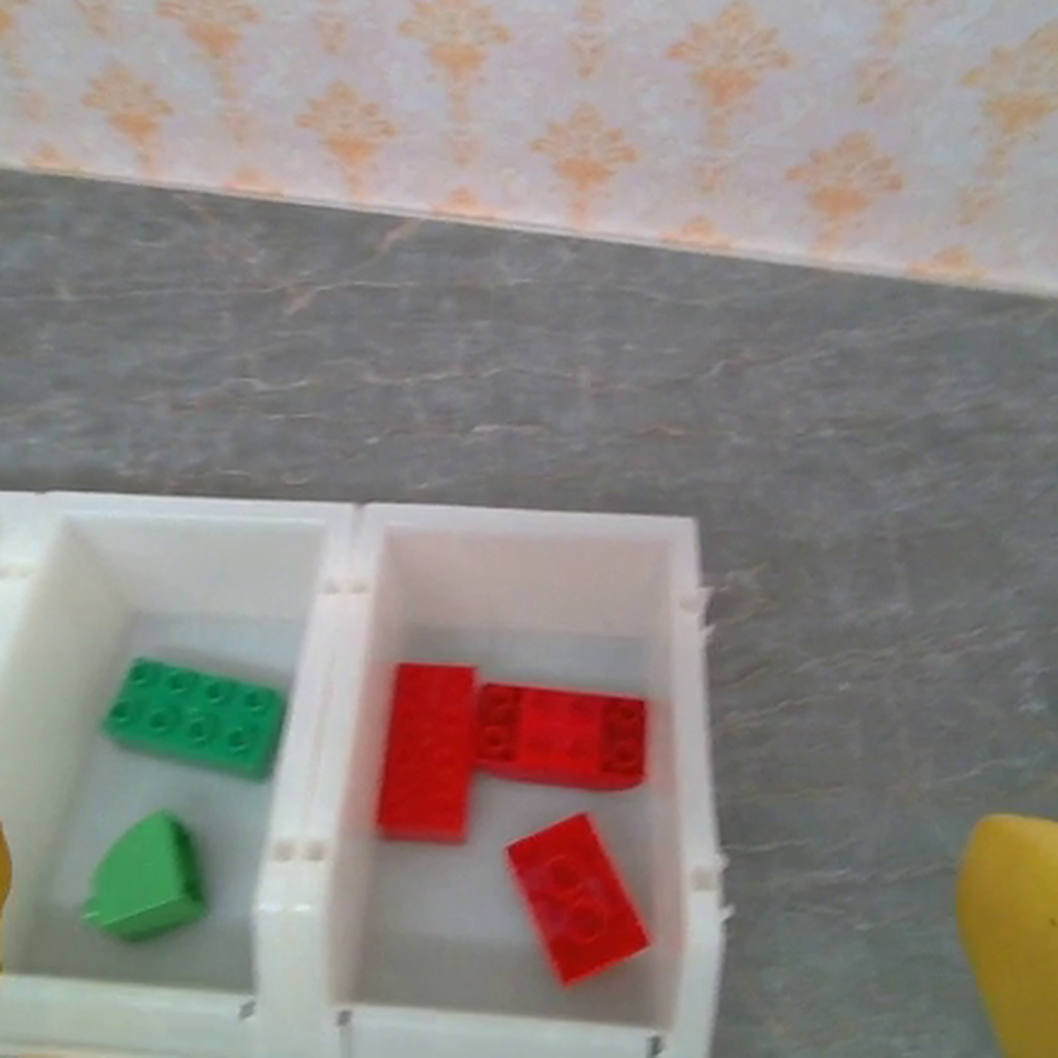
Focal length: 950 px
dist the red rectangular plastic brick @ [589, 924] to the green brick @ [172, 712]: 0.170 m
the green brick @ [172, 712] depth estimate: 0.355 m
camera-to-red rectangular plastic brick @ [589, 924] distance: 0.311 m
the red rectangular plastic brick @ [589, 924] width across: 0.031 m
